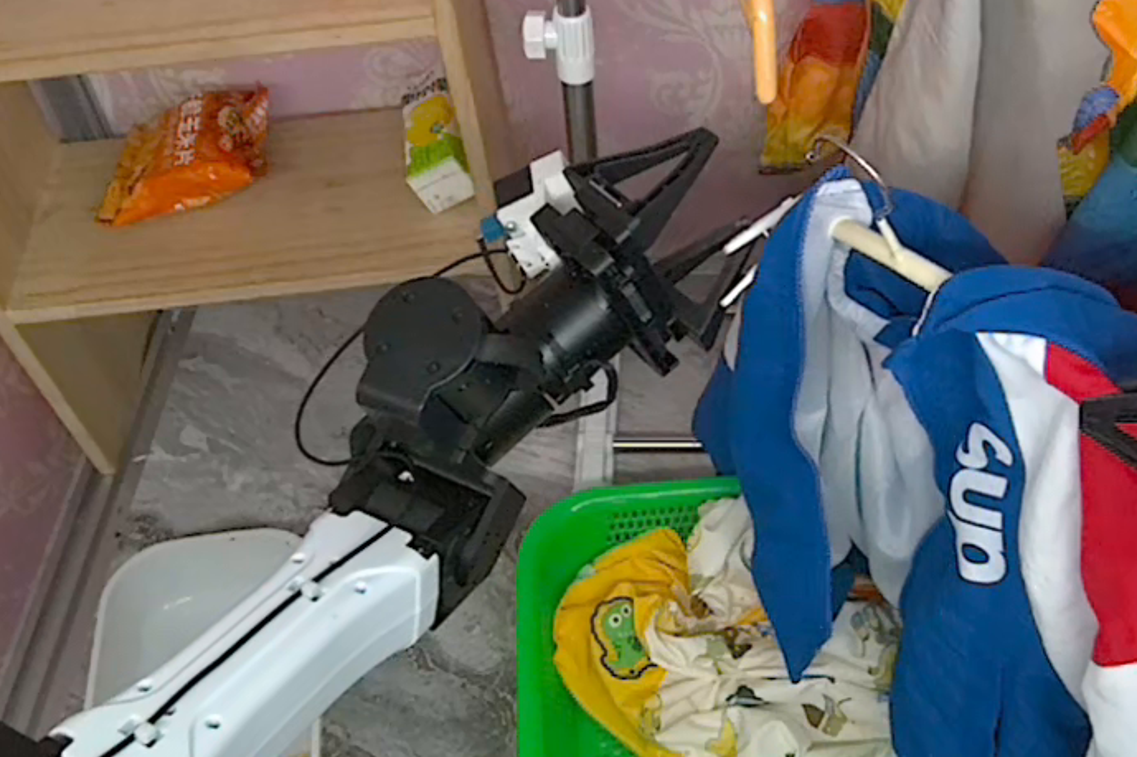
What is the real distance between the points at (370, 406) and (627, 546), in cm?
43.3
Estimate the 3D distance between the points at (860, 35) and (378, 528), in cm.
61.5
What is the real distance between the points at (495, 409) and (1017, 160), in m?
0.477
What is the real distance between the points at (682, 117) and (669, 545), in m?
0.406
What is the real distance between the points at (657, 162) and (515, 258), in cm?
10.6
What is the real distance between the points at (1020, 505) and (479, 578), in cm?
27.2
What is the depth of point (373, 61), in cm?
108.3
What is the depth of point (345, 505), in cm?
59.8
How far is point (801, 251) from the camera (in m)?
0.646
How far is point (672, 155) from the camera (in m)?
0.643
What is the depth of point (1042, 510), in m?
0.575
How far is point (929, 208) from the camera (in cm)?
66.4
